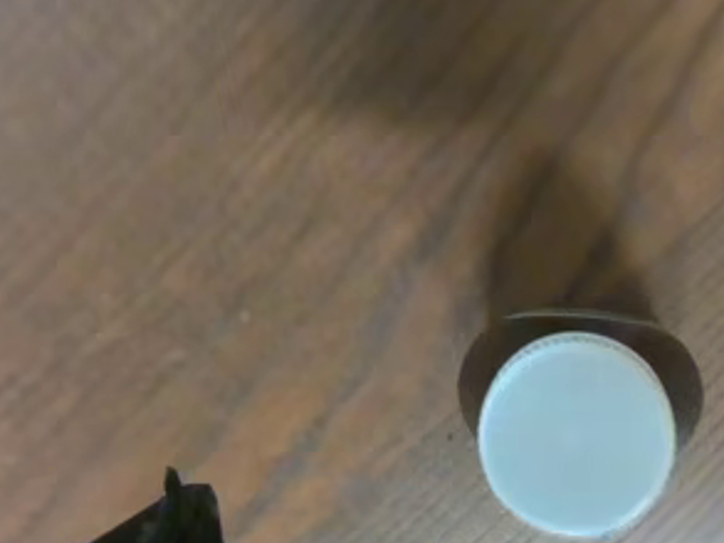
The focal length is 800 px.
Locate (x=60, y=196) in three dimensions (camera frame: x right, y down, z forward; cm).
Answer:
(-9.0, -2.3, 26.9)

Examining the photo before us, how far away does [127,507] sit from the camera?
0.259 m

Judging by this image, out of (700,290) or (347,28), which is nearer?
(700,290)

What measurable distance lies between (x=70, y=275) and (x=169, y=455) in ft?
0.207

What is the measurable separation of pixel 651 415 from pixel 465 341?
0.120m

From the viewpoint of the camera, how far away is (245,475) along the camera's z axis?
0.249 meters

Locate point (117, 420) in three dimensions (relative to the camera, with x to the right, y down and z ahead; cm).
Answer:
(-7.1, 4.5, 26.1)

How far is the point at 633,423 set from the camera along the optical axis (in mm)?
112

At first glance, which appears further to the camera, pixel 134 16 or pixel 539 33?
pixel 134 16

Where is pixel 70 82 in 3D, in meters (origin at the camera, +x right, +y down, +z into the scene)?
(-0.088, -0.059, 0.269)

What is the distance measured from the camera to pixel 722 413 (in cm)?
21.0

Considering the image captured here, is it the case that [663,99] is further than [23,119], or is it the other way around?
[23,119]

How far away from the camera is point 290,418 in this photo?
245 millimetres

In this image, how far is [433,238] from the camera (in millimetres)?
235

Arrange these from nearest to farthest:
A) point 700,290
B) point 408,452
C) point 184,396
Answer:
point 700,290 < point 408,452 < point 184,396

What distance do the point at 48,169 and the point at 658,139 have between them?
0.611 ft

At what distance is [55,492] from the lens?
10.46 inches

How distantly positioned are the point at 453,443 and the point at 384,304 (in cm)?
4.5

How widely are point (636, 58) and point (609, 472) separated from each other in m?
0.147

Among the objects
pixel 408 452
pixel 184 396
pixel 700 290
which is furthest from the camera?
pixel 184 396

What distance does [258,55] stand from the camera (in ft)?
0.829

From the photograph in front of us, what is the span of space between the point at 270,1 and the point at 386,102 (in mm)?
49

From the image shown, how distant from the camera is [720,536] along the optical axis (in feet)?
0.685
